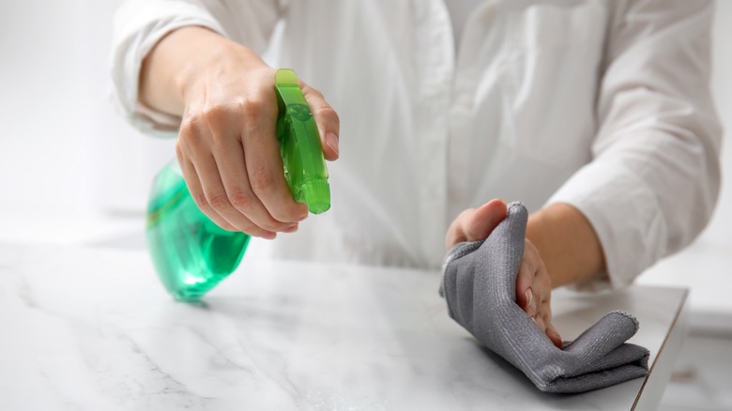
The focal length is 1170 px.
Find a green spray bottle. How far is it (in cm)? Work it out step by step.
Location: (214, 245)
Edges: (158, 275), (313, 123)
Span in pixels = √((313 − 158)² + (275 − 123)²) = 217 px
True span ≈ 17.7 cm
Distance from the camera = focal length × true span / span in pixels = 1170 × 17.7 / 217 = 95.4 cm
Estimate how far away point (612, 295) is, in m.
1.100
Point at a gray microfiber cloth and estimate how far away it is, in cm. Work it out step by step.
Location: (517, 332)
Edges: (448, 253), (622, 381)
Span in pixels = √((622 − 448)² + (381 − 253)²) = 216 px
True span ≈ 15.2 cm
Distance from the camera = focal length × true span / span in pixels = 1170 × 15.2 / 216 = 82.3 cm
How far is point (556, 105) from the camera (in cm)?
122.8
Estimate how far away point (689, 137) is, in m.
1.124
